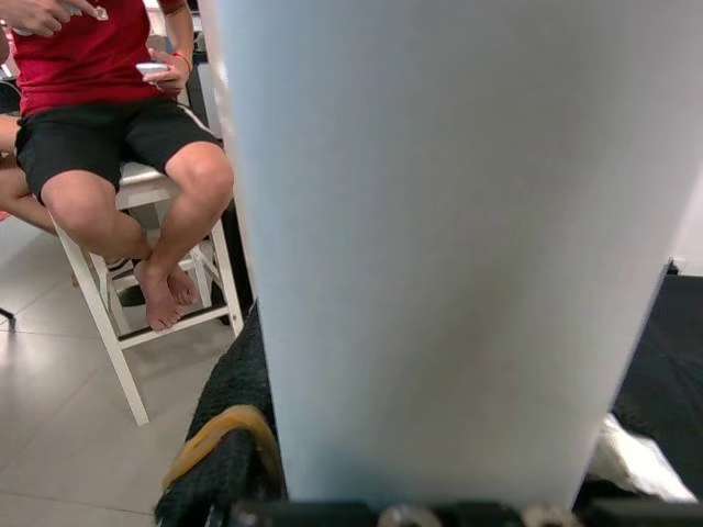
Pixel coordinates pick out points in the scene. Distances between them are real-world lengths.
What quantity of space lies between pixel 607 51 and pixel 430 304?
3.0 cm

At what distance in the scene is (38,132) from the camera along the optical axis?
911 mm

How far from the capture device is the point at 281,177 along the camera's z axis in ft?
0.163

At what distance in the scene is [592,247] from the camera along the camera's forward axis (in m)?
0.048

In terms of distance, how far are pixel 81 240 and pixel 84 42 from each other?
41.0 centimetres

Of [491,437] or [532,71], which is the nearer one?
[532,71]

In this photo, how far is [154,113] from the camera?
973 mm

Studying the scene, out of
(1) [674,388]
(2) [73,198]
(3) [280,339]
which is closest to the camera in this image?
(3) [280,339]

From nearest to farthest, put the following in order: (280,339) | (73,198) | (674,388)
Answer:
(280,339), (674,388), (73,198)

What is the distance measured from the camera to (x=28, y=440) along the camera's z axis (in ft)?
3.429

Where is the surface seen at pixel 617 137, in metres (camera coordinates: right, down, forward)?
(0.026, -0.012, 0.043)

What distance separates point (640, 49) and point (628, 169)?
1.1 centimetres

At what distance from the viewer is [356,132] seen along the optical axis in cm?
4.5

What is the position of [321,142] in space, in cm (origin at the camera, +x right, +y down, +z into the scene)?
(-0.3, -1.2, 4.6)

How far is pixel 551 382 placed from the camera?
2.25 inches

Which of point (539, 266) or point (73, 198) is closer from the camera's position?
point (539, 266)

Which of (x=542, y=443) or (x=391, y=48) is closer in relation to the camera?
(x=391, y=48)

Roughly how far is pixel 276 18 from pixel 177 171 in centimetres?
93.1

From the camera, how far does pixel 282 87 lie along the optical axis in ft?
0.148

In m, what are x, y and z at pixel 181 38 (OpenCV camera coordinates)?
(-0.393, -0.513, 1.026)

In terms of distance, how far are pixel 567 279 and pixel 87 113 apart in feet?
3.680

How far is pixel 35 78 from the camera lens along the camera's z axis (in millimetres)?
918

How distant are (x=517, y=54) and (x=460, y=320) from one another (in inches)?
1.14
